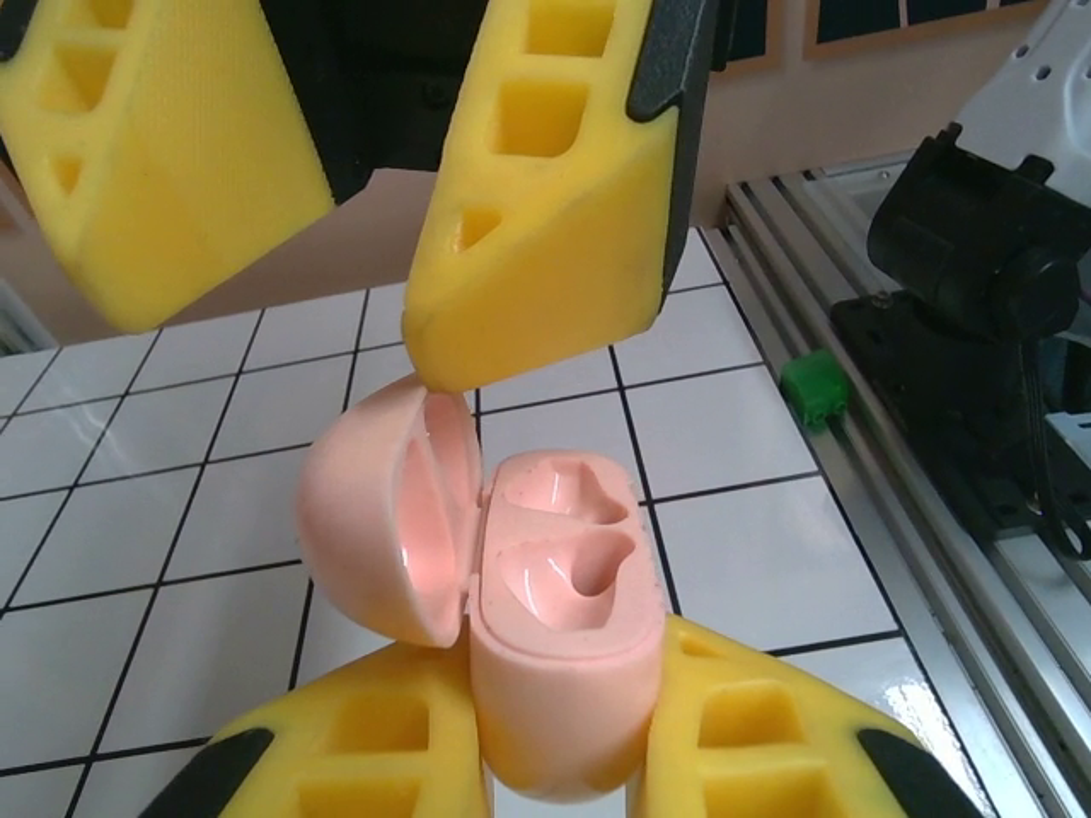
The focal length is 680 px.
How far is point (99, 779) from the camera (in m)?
0.325
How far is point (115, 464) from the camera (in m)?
0.494
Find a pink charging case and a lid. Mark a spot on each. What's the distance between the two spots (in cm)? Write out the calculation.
Pink charging case: pixel (411, 544), depth ≈ 6.5 cm
Lid: pixel (387, 512), depth ≈ 6.1 cm
Offset across the image ≈ 0.4 cm
Depth offset = 6.5 - 6.1 = 0.4 cm
Straight-line distance = √(offset across the image² + depth offset²) = √(0.4² + 0.4²) = 0.6 cm
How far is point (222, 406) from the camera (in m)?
0.524
